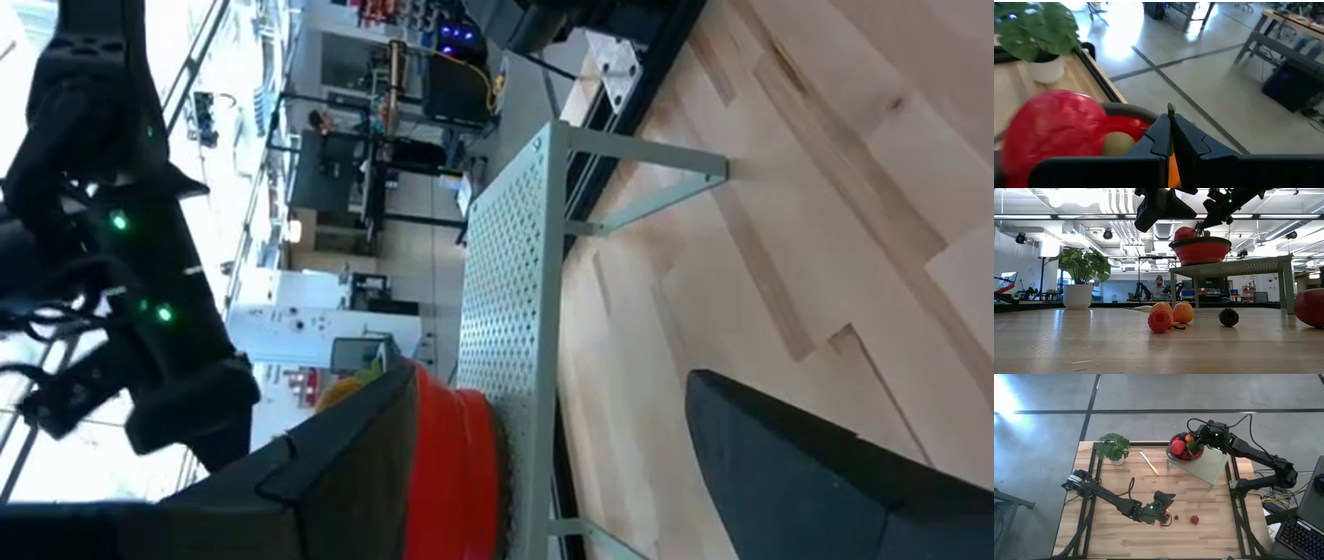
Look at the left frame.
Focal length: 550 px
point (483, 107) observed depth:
452 cm.
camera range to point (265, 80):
451 cm.
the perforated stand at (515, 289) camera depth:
37 cm.
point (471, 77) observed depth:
457 cm.
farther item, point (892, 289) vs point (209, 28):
Point (209, 28).
